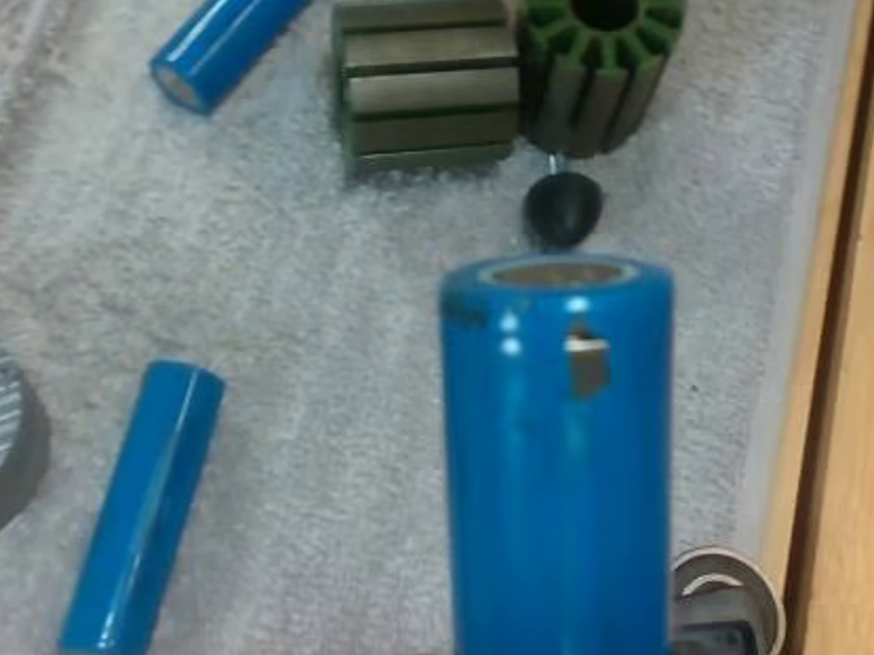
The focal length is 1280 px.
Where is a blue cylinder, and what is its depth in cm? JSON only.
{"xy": [557, 344], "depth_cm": 8.0}
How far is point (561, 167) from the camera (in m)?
0.34
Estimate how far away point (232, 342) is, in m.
0.31
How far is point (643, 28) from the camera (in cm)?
30.8
